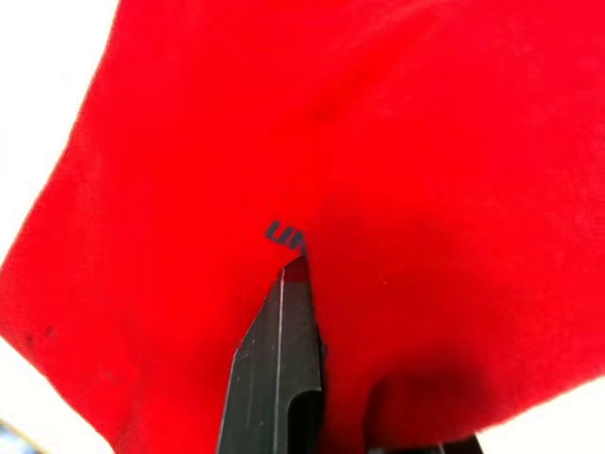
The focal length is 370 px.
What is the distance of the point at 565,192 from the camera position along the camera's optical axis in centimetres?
6.7

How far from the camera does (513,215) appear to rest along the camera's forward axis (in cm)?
6.6

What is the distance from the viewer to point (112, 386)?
0.110 meters

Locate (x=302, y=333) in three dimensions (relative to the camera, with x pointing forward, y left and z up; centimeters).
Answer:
(6.4, -0.1, -1.8)

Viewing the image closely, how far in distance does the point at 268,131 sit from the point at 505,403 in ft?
0.280

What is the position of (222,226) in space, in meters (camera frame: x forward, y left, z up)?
(0.106, 0.022, 0.000)

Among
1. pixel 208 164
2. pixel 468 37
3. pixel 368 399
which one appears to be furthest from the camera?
pixel 208 164

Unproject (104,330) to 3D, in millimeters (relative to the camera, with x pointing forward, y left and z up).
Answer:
(114, 61, -32)

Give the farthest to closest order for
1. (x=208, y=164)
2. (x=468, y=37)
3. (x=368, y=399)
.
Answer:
(x=208, y=164) > (x=468, y=37) > (x=368, y=399)

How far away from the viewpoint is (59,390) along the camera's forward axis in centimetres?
11.5

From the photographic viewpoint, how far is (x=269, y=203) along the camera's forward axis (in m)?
0.101

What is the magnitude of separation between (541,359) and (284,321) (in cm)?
4.2

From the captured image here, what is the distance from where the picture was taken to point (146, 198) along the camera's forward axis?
11.5cm

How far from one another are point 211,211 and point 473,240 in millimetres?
72

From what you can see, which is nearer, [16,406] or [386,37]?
[386,37]

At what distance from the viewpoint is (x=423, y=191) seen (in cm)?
7.4

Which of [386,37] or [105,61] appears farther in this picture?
[105,61]

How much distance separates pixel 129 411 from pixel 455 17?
5.29 inches

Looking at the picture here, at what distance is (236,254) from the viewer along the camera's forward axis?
0.102 m

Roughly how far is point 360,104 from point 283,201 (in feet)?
0.104

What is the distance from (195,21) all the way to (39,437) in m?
0.157

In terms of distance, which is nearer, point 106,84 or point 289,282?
point 289,282

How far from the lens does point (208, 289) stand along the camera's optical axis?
103 mm
